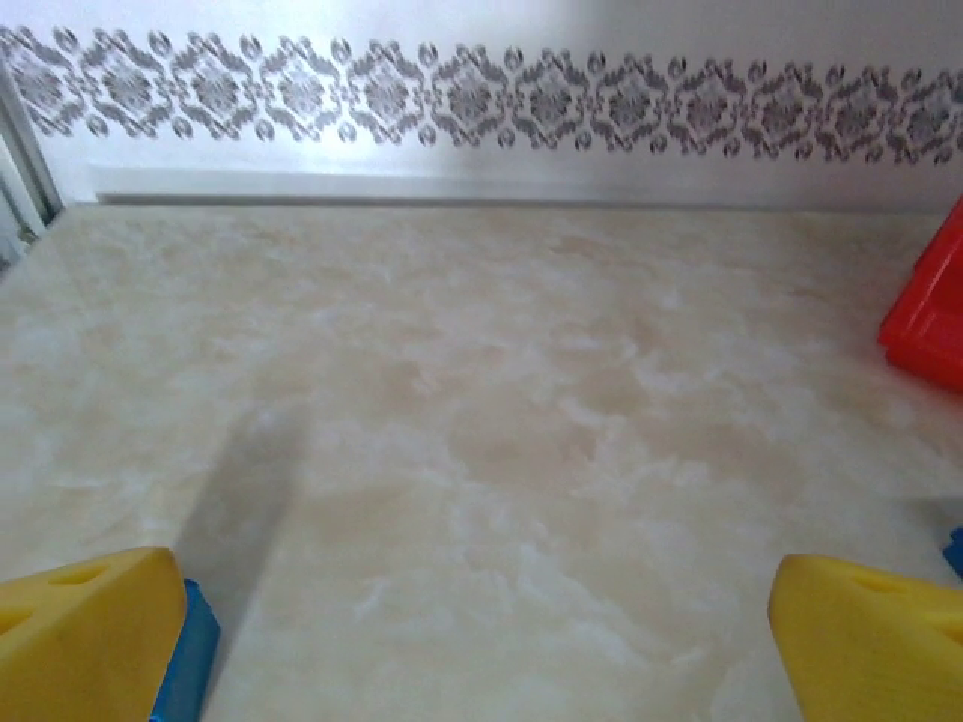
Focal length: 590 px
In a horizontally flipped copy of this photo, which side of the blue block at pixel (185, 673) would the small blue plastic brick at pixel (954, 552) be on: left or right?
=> left
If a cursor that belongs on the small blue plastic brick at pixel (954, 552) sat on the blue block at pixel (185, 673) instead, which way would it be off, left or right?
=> left
